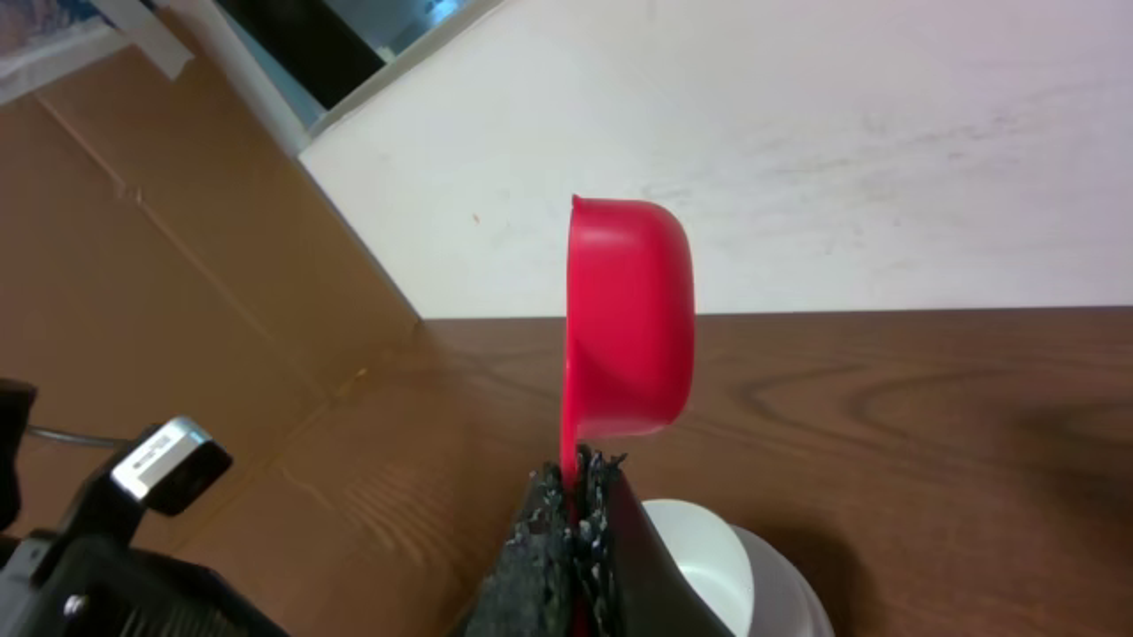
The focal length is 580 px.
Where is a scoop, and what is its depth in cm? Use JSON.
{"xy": [627, 372], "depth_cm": 9.6}
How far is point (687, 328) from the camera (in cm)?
9.9
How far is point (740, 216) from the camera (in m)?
0.50
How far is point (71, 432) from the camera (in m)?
0.76
